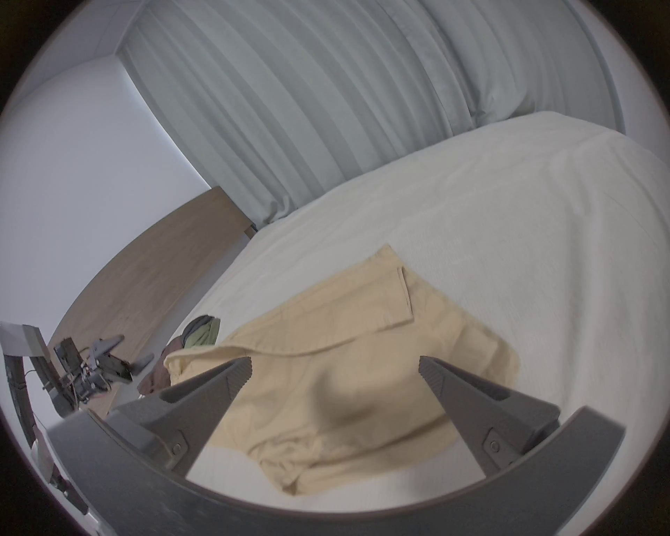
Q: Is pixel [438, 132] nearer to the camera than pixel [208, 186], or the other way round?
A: pixel [438, 132]
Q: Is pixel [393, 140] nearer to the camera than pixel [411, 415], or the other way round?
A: pixel [411, 415]
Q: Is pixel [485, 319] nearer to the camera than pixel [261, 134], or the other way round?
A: pixel [485, 319]
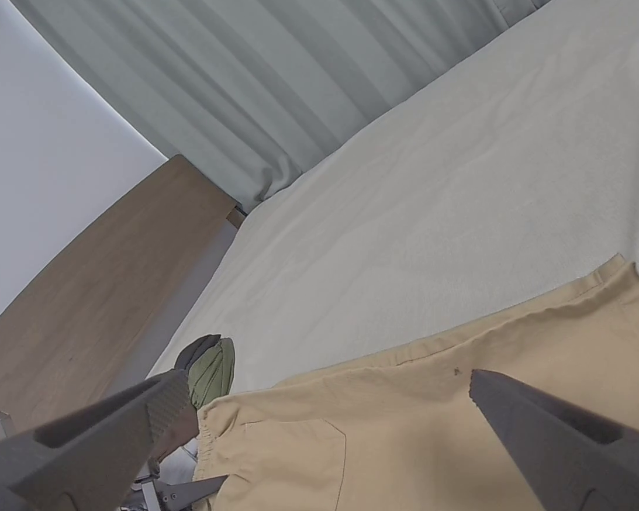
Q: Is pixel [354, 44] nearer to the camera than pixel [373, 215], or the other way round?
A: pixel [373, 215]
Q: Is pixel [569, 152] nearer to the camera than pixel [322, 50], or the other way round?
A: pixel [569, 152]
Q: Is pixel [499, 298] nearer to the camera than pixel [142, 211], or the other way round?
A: pixel [499, 298]
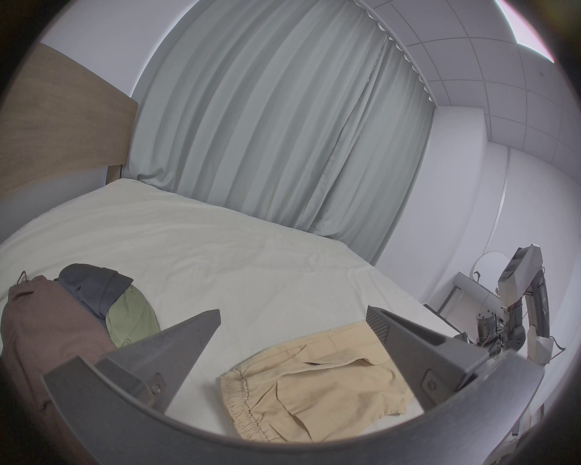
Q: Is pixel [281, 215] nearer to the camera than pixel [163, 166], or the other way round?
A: pixel [163, 166]
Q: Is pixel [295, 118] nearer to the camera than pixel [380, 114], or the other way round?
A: pixel [295, 118]
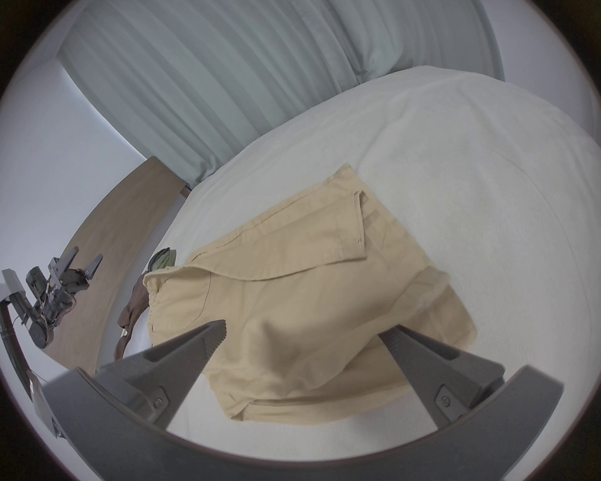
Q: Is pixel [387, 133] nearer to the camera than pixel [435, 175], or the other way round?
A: pixel [435, 175]
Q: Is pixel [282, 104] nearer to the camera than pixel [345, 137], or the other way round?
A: pixel [345, 137]
